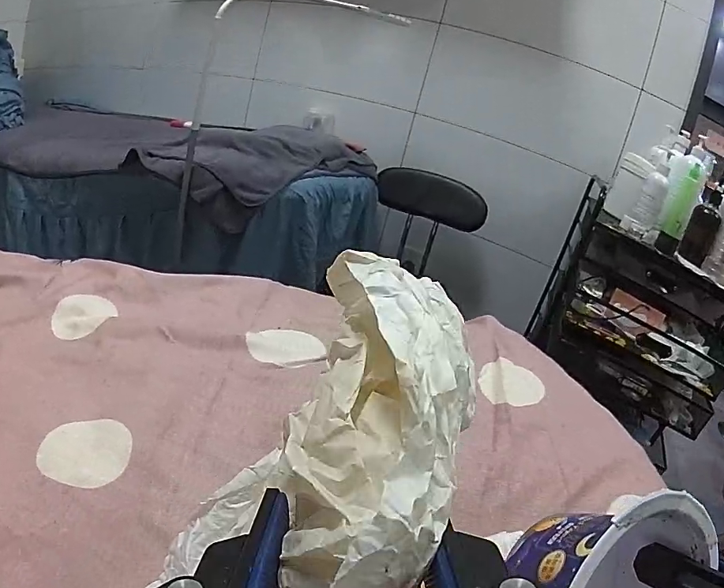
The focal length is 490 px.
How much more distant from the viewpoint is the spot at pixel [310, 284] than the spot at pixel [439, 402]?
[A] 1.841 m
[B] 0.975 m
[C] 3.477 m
B
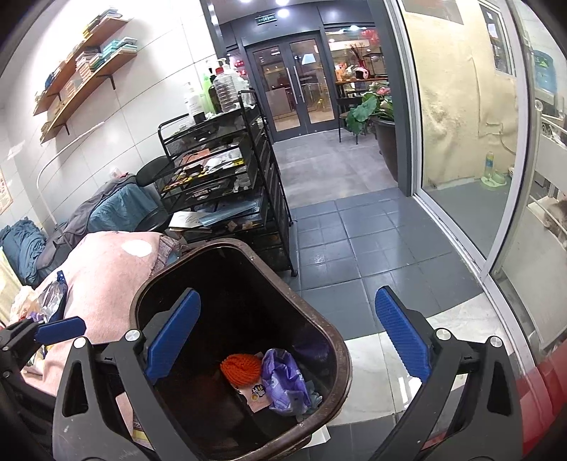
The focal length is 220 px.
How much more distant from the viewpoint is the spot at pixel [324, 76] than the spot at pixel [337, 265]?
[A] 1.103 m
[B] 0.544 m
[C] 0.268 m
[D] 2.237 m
D
